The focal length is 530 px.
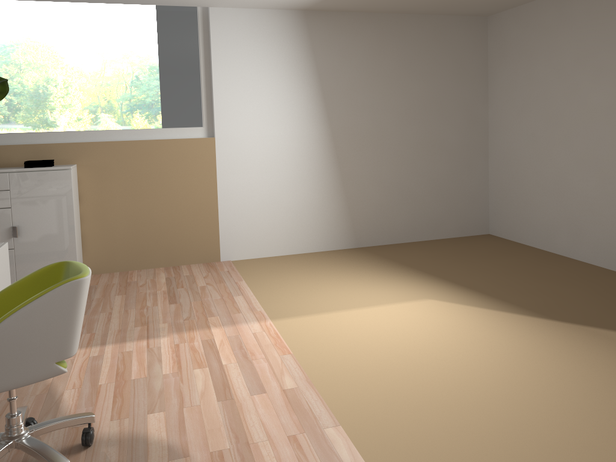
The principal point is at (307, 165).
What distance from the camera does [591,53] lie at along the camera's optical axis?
490 cm

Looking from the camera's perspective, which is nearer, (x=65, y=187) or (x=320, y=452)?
(x=320, y=452)

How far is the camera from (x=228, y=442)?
234 cm

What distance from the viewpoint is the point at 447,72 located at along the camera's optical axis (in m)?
6.22

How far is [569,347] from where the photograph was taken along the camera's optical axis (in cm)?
321

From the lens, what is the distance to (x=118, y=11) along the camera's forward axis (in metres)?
5.23

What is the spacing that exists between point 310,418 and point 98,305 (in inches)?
95.9

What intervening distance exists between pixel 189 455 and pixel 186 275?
291 cm

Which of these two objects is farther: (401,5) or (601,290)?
(401,5)

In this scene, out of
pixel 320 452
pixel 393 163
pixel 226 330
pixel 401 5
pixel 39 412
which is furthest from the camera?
pixel 393 163

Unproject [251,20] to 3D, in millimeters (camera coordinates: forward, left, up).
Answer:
(5509, 592, 1506)

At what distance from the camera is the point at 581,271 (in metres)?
4.81

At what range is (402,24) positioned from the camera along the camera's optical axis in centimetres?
601

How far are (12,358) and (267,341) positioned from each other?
1.71 metres

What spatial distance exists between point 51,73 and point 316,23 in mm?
2708

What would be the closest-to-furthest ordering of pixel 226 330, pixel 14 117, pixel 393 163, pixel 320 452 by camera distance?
pixel 320 452
pixel 226 330
pixel 14 117
pixel 393 163

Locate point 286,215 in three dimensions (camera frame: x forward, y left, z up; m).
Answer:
(5.75, 0.24, -0.54)

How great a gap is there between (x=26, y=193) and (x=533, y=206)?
5.04 metres

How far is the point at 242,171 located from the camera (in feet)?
18.3

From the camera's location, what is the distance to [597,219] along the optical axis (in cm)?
494

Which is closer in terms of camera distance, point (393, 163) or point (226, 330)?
point (226, 330)

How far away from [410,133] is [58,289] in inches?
183

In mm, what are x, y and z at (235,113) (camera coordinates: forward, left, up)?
(5513, 755, 537)
